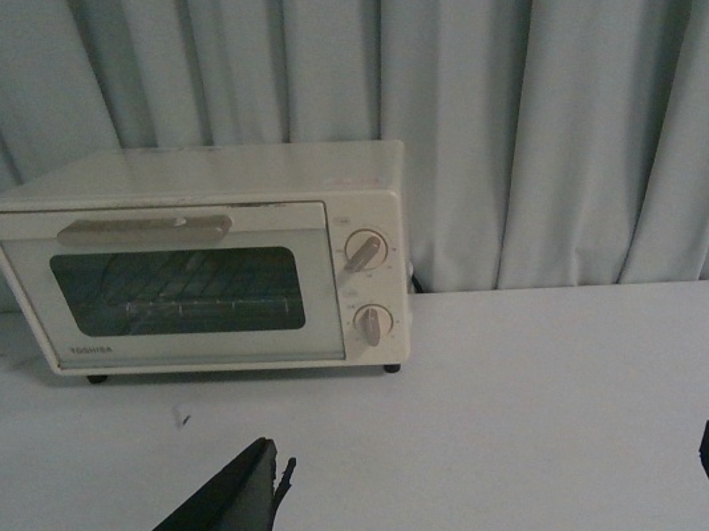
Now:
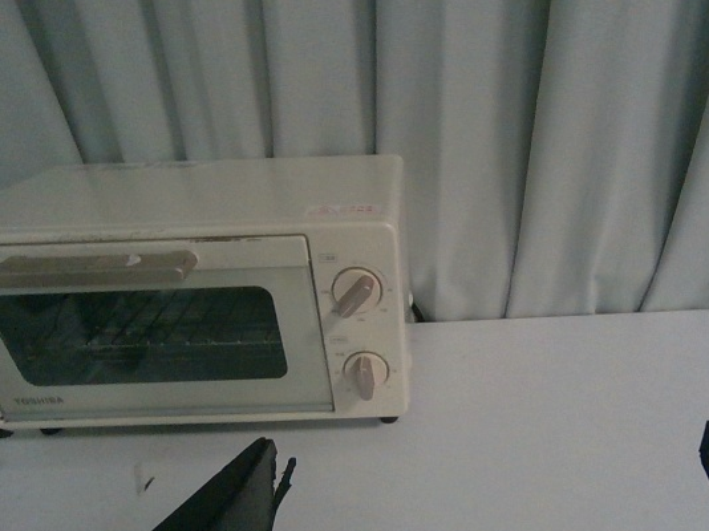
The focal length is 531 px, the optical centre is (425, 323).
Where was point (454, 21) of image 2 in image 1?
[453, 21]
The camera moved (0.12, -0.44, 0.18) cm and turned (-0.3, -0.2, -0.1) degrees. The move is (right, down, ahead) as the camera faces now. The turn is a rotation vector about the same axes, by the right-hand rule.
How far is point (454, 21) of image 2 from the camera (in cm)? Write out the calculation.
Same point in image 1: (453, 21)
Lens distortion: small
With the camera's turn undone = (453, 21) rotated by (0.3, 0.2, 0.1) degrees = (455, 17)
Shift in y = 17 − 21 = -4 px, too small to triangulate
Estimated depth ≈ 46.0 cm
